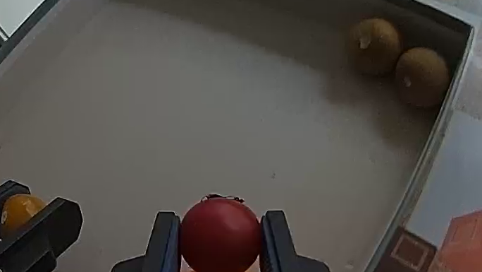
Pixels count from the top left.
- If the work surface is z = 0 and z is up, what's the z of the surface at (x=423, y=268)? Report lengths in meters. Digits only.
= 0.000
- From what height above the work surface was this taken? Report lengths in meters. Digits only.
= 0.173
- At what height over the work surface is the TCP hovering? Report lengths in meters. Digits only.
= 0.047
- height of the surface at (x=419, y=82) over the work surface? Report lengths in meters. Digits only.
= 0.020
